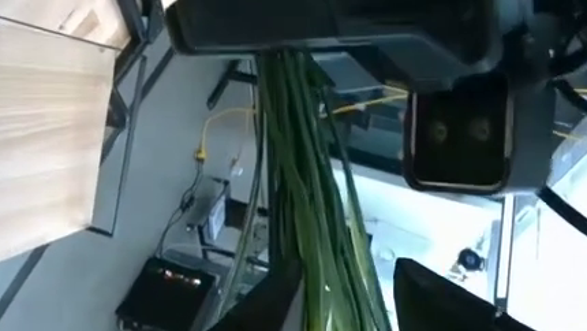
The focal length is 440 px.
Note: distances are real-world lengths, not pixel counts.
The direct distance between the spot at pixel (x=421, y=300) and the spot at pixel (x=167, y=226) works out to 3.4 meters.
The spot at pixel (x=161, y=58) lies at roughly 2.6 meters from the camera.
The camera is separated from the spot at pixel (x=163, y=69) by 2.7 meters.
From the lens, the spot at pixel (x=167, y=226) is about 3.3 meters away.
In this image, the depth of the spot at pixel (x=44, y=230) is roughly 0.4 meters.
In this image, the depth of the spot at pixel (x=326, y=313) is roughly 0.1 meters.
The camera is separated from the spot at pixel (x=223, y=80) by 3.5 meters.
